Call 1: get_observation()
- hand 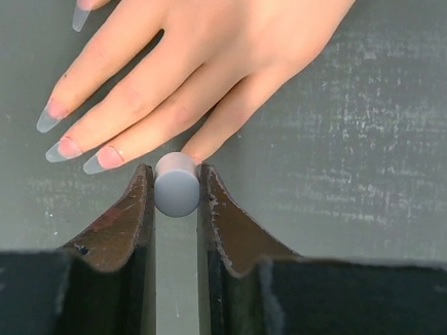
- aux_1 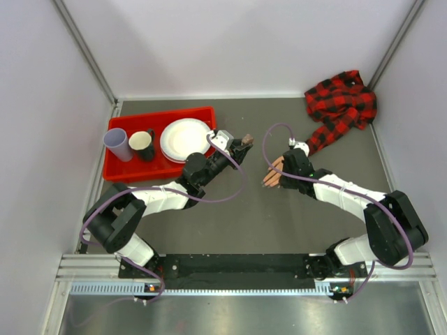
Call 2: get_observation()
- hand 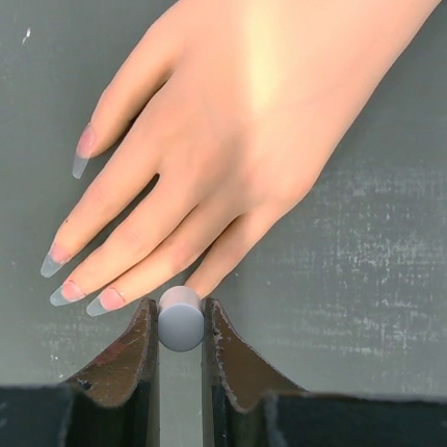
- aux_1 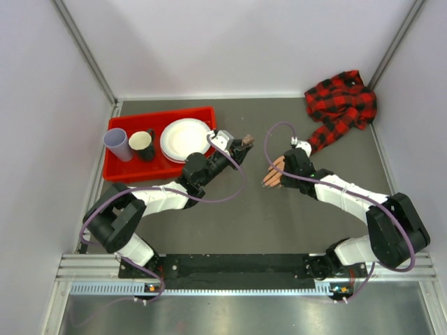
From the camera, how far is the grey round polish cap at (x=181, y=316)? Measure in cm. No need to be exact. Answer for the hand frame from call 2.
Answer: The distance between the lens and the grey round polish cap at (x=181, y=316) is 13 cm.
